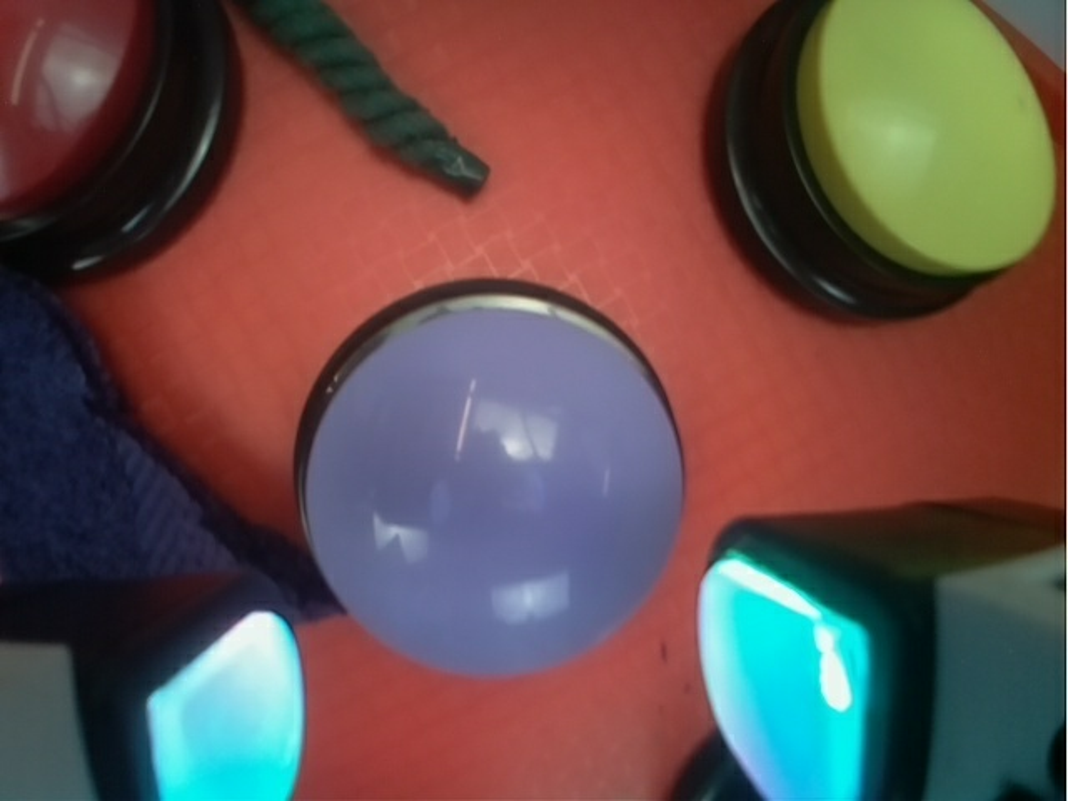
the purple button - width (centimeters) = 7.2
